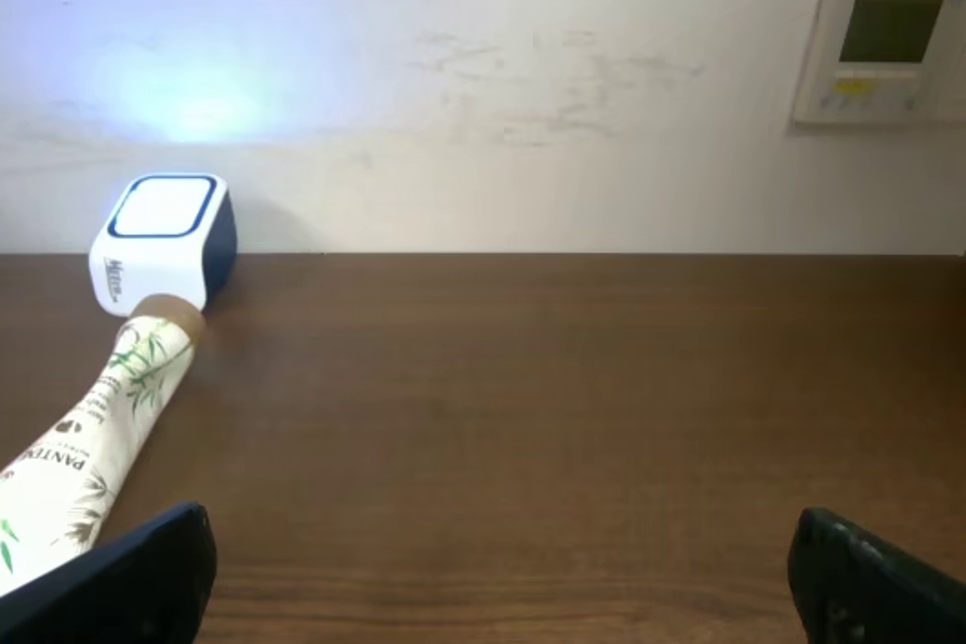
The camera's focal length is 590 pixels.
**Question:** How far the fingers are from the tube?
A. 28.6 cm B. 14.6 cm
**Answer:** A.

